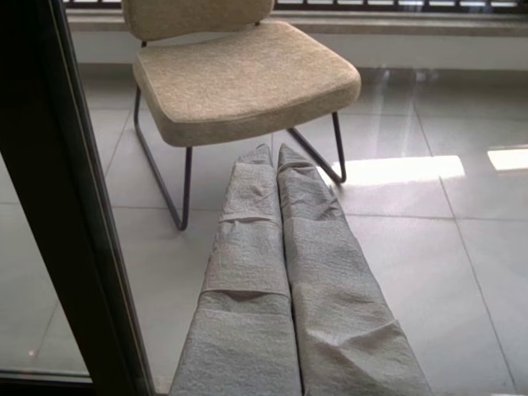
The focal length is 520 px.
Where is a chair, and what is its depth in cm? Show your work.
Position in the image: (230, 53)
Edge pixels: (133, 72), (326, 46)
Span in the image = √((326 - 133)² + (72 - 46)²) = 195 px
Actual span ≈ 60.9 cm
Distance = focal length · actual span / span in the image = 520 · 60.9 / 195 = 162.4 cm
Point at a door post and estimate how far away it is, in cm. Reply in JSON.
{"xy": [33, 162], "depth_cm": 63.0}
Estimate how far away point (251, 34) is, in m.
1.715
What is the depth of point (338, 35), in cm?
207.2
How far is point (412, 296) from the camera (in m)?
1.390
